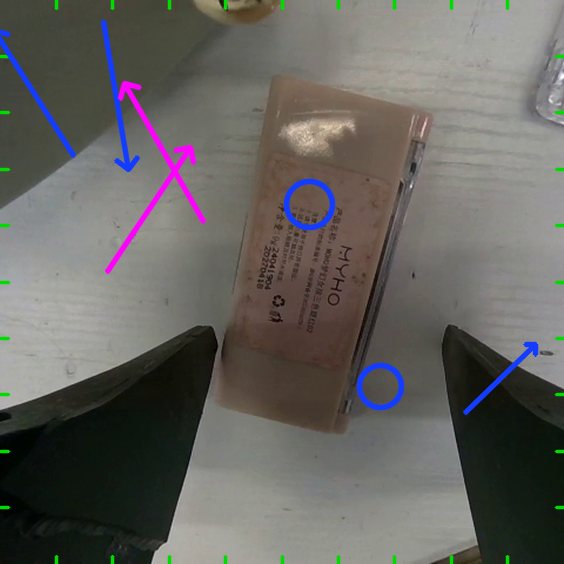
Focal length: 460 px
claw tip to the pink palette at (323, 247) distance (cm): 3.2
